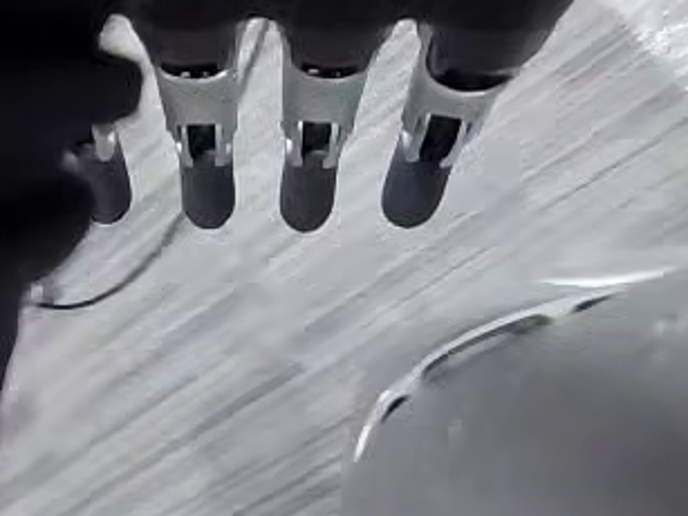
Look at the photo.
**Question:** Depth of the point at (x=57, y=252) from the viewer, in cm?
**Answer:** 5.8

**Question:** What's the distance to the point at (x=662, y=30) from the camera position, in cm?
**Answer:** 59.8

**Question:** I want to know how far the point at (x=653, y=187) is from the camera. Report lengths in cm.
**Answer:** 58.2

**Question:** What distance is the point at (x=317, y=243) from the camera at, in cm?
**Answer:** 64.7

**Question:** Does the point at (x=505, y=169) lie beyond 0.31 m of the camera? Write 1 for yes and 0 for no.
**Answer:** 1

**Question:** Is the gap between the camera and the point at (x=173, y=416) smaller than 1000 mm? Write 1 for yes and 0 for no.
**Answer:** 1

